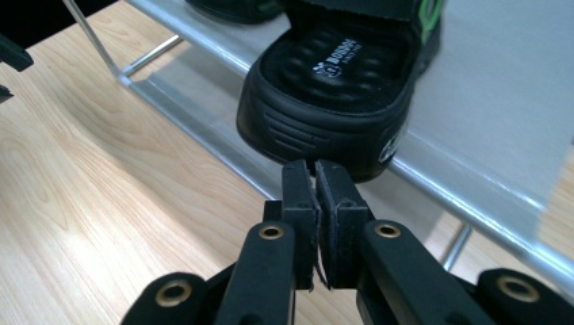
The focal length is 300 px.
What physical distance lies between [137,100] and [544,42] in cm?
43.1

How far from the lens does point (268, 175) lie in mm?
347

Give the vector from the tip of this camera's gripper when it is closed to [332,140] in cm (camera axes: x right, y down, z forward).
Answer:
(0.7, -1.4, -1.2)

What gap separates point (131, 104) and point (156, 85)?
0.04 m

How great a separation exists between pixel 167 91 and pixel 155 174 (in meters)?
0.13

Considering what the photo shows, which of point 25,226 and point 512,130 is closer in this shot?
point 512,130

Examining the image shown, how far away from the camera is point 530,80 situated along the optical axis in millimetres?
167

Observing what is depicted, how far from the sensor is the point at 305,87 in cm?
10.5

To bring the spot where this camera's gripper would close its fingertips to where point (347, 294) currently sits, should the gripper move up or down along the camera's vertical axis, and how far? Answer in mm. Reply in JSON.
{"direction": "down", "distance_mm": 122}

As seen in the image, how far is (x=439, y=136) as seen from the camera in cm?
15.2

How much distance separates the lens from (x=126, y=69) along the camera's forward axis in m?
0.42

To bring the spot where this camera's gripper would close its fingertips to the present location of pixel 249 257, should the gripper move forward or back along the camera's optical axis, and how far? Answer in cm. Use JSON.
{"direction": "back", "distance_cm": 5.2}

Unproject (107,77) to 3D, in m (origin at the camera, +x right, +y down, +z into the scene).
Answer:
(-0.263, -0.124, 0.430)

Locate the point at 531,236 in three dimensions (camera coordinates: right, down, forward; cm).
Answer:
(10.2, 3.1, 12.1)

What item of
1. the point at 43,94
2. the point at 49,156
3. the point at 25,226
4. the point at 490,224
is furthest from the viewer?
the point at 43,94

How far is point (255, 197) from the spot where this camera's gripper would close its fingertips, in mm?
230

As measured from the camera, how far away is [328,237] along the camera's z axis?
7.9 cm

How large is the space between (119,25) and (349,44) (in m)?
0.51

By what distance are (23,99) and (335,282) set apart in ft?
1.72

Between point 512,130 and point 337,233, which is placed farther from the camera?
point 512,130

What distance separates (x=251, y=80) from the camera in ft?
0.38

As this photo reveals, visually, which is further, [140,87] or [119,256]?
[140,87]

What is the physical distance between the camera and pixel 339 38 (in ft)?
0.44

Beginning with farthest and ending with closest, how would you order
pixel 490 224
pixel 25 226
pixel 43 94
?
pixel 43 94
pixel 25 226
pixel 490 224

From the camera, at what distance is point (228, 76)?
0.43 metres

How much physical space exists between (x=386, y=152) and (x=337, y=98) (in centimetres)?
3.1

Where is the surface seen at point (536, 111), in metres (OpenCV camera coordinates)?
(0.134, -0.027, 0.156)
